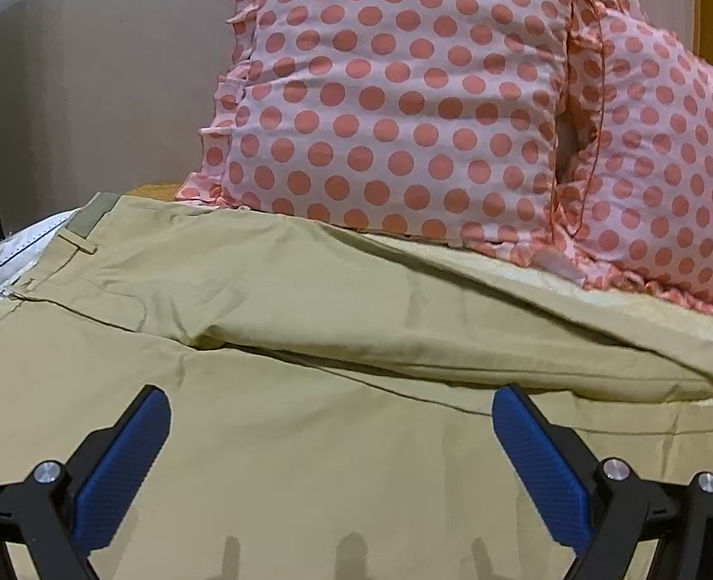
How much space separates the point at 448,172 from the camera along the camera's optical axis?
411mm

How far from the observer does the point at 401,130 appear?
1.336 feet

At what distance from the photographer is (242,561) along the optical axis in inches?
5.20

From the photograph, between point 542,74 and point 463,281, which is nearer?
point 463,281

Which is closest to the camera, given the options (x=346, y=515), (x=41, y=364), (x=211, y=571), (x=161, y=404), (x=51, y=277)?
(x=161, y=404)

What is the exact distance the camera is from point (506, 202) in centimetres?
41.9

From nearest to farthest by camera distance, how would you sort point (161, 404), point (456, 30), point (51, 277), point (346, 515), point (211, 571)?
1. point (161, 404)
2. point (211, 571)
3. point (346, 515)
4. point (51, 277)
5. point (456, 30)

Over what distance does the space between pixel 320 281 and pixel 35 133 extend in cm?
74.0

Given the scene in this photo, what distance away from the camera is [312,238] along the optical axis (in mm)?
387

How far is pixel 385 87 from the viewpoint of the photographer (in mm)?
395

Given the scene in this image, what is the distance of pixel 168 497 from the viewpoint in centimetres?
15.2

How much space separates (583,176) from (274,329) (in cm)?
46.8

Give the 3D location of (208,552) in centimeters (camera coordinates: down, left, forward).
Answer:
(11.5, 6.2, 13.3)

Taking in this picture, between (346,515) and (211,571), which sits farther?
(346,515)

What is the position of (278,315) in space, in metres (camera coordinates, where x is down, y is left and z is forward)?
(0.017, 0.051, 0.251)

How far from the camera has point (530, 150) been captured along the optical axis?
416 millimetres

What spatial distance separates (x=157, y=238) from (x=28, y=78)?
616mm

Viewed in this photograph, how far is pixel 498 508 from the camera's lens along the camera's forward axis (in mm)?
168

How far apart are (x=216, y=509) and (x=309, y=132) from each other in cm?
38.2

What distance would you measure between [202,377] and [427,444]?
0.442ft

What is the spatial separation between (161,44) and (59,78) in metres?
0.250

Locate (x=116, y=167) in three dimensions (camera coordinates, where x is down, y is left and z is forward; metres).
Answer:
(-0.223, 0.433, 0.586)

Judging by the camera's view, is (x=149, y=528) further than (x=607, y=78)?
No
